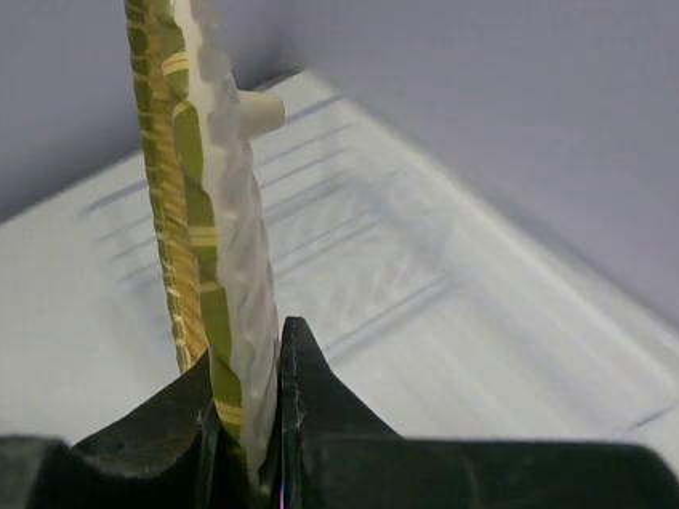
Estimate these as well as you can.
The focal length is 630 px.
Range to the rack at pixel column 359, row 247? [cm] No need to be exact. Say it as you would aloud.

sixty-six centimetres

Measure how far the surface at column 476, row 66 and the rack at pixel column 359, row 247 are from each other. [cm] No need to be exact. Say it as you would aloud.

twenty-one centimetres

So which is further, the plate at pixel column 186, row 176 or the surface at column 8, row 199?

the surface at column 8, row 199

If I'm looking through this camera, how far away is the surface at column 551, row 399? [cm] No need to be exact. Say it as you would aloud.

fifty-seven centimetres

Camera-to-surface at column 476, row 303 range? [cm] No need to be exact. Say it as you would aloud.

sixty-three centimetres

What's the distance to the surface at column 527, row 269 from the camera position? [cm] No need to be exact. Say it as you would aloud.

sixty-six centimetres

